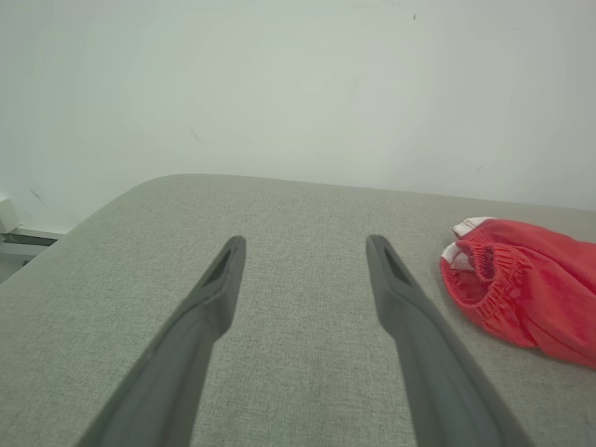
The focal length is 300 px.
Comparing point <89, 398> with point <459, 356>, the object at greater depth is point <89, 398>.
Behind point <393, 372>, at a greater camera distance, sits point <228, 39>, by 13.4 in.
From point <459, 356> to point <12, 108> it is 37.5 in.
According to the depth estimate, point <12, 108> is 26.1 in from the camera.
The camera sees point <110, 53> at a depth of 22.9 in.
